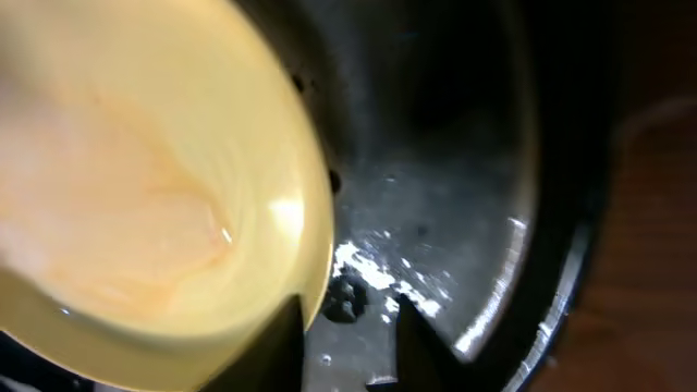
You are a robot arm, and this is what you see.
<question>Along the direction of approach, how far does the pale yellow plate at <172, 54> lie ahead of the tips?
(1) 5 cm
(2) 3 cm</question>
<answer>1</answer>
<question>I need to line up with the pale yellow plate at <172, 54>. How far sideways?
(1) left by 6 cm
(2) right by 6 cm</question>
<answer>1</answer>
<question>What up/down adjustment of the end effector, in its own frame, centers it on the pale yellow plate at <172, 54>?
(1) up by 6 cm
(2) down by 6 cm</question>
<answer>1</answer>
